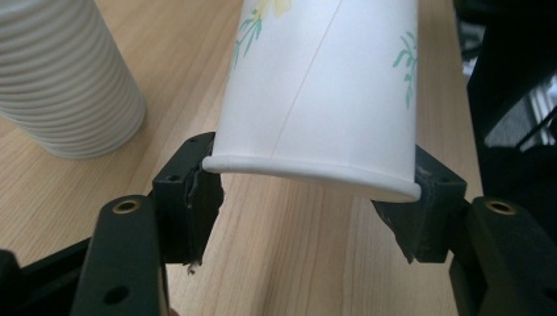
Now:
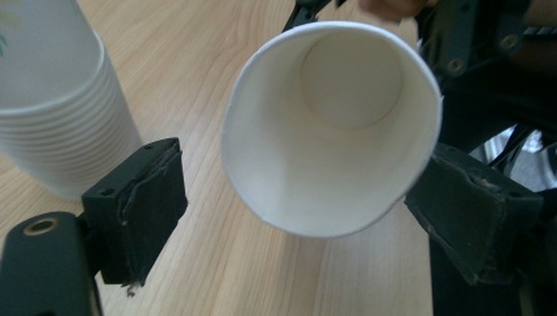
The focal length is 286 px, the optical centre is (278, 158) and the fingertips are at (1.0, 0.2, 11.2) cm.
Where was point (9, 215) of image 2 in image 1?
[10, 175]
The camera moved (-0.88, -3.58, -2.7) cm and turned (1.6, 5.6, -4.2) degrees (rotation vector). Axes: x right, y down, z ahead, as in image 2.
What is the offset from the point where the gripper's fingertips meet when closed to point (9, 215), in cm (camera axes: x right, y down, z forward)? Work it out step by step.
In image 1: (10, 175)
Lens distortion: small
Corrected for the turn = (10, 175) rotated by (-1.6, -5.6, 4.2) degrees = (-49, 162)
Parallax in x = -49 - 9 = -58 px
Pixels from centre = -49 - 278 = -327 px
Depth = (focal length * move right - pixels from centre * move ahead) / parallax = (286 * (-0.88) - (-327) * (-2.7)) / (-58) = (-251.68 - 882.9) / (-58) = -1134.58 / (-58) = 19.6 cm
Right of the camera: about -18.6 cm
Down from the camera: about 4.0 cm
Offset = (right, down, depth) - fingertips = (-18.6, 4.0, 19.6) - (1.0, 0.2, 11.2) = (-19.6, 3.8, 8.4) cm
Would closing now pinch that exact spot? no
